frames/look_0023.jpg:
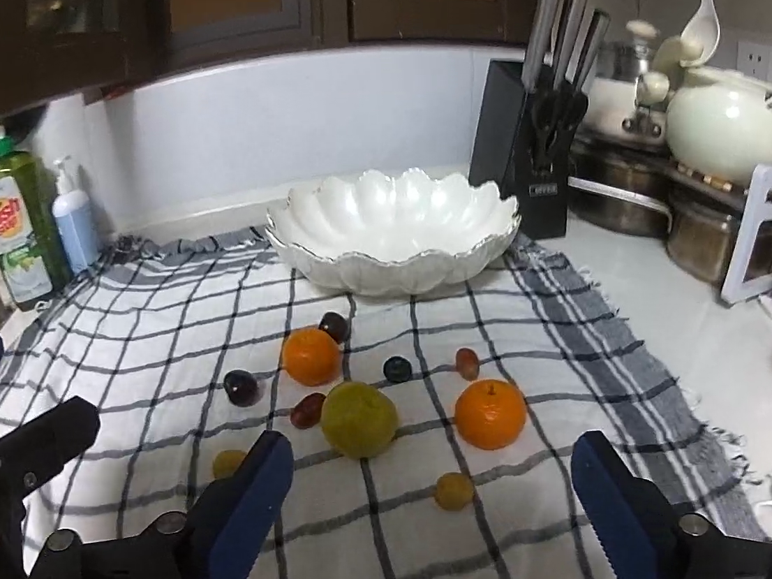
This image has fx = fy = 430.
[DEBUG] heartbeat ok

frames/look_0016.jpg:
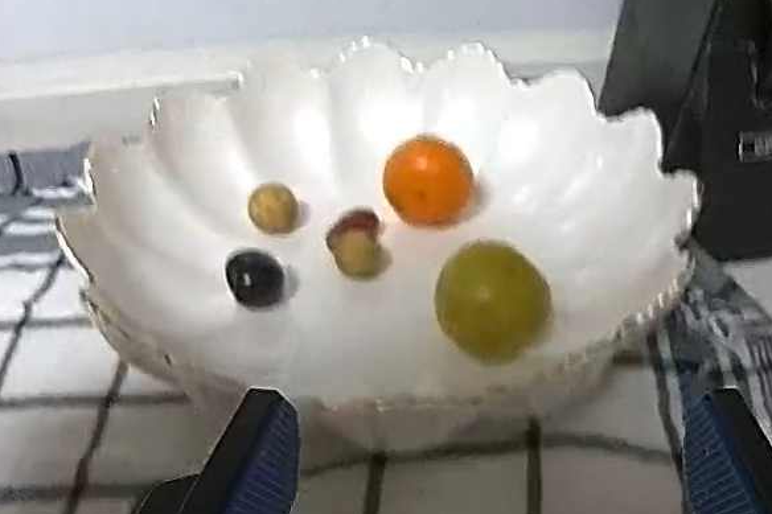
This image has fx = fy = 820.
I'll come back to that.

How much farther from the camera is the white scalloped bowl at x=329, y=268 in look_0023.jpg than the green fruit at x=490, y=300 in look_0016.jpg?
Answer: 53 mm.
